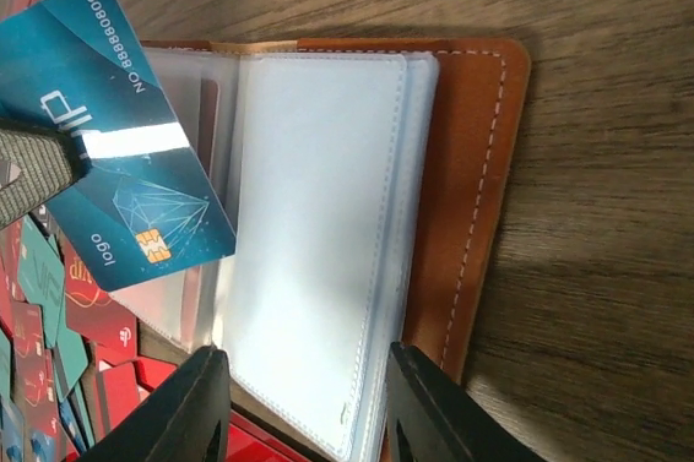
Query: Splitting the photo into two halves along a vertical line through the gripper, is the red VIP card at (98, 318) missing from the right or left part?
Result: Right
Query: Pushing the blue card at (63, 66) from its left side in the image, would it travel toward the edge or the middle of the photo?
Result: The middle
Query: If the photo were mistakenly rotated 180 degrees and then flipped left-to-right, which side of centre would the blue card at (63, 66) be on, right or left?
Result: Left
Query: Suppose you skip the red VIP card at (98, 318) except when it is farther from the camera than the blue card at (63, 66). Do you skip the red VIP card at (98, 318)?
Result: No
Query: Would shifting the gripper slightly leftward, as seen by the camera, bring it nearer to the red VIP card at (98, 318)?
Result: Yes
